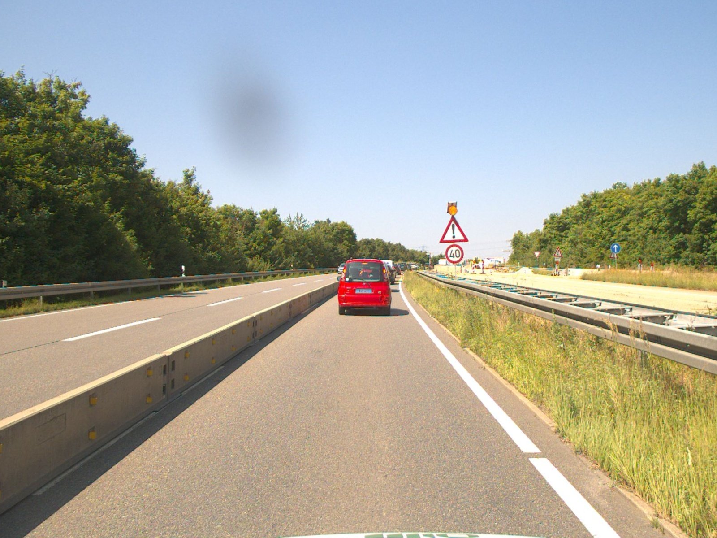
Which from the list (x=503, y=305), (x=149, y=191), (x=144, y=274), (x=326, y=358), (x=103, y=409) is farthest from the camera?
(x=149, y=191)

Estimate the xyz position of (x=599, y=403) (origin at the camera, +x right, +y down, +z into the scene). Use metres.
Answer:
(2.27, 1.20, 6.73)

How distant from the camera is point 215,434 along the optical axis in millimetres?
6720

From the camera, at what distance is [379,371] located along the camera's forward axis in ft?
34.3

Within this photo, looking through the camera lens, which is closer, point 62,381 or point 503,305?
point 62,381

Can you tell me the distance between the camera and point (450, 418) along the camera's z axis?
7288mm

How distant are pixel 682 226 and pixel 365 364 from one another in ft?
212

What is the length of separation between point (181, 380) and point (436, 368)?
4.21 meters

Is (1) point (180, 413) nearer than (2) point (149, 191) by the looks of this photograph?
Yes

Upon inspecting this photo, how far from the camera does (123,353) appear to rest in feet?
41.0

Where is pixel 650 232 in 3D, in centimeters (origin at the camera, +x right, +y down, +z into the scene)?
(2904, -350, 7111)

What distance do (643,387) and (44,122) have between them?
3083cm

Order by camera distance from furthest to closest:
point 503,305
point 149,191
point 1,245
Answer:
point 149,191 > point 1,245 > point 503,305

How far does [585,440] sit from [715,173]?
6569 cm

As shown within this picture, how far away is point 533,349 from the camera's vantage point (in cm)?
1026

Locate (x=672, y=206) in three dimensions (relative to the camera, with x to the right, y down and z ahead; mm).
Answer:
(29906, -5686, 67930)

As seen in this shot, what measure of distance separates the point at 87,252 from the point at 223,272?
21182 millimetres

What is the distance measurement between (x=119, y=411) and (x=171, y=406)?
1.56 meters

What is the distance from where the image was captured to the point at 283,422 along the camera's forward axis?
23.6 feet

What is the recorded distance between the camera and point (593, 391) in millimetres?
6894

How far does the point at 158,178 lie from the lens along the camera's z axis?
47.2 meters

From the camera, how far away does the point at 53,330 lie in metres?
16.7
